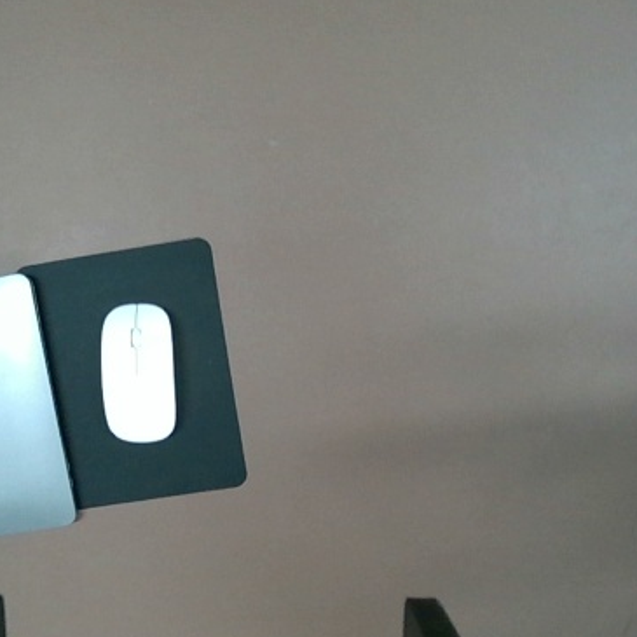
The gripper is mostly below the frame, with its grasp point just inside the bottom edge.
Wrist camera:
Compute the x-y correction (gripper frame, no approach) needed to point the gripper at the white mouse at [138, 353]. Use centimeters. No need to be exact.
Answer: It's 8 centimeters left and 5 centimeters up.
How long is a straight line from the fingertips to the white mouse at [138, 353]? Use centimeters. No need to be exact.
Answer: 39 centimeters from the fingertips.
